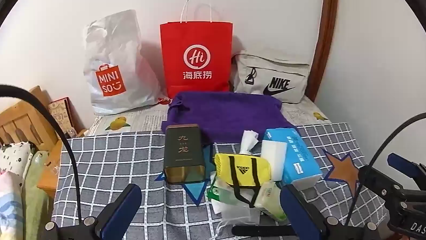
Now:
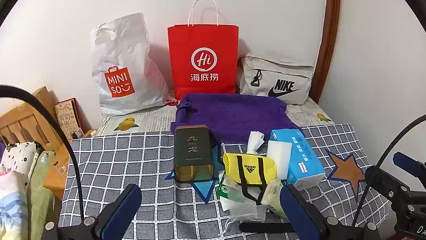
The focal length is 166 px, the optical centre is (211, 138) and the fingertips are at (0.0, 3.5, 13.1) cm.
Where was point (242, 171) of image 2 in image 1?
[235, 172]
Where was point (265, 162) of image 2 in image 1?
[258, 163]
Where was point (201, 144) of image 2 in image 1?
[192, 144]
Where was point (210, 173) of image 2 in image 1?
[202, 174]
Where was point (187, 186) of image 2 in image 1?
[178, 188]
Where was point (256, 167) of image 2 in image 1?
[249, 168]
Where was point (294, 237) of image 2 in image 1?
out of view
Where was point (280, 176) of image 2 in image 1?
[274, 177]
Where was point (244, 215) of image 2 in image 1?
[236, 218]
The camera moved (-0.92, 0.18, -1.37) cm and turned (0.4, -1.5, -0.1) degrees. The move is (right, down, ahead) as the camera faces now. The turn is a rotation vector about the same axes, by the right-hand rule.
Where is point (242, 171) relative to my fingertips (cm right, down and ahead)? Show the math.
Match in image 1: (235, 172)
Lens distortion: small
Without the rotation = (235, 172) rotated by (-0.4, 1.5, 0.1) degrees = (239, 173)
Disparity in x = 239 - 242 = -3 px, too small to triangulate
Depth by eye ≈ 30.5 cm
Right of the camera ≈ 6.0 cm
Down from the camera ≈ 6.2 cm
From the fingertips = (right, down, depth) - fingertips = (6.0, 6.2, 30.5) - (0.0, 3.5, 13.1) = (6.0, 2.7, 17.4) cm
If I closed now, would that point be between the fingertips? no
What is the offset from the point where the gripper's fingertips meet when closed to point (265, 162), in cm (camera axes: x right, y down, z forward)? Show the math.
Match in image 1: (258, 163)
Lens distortion: small
Without the rotation = (258, 163) rotated by (-0.4, 1.5, 0.1) degrees = (263, 164)
Disparity in x = 263 - 265 = -2 px, too small to triangulate
Depth by eye ≈ 32.8 cm
Right of the camera ≈ 11.2 cm
Down from the camera ≈ 5.1 cm
From the fingertips = (right, down, depth) - fingertips = (11.2, 5.1, 32.8) - (0.0, 3.5, 13.1) = (11.2, 1.6, 19.7) cm
If I closed now, would that point be between the fingertips? no
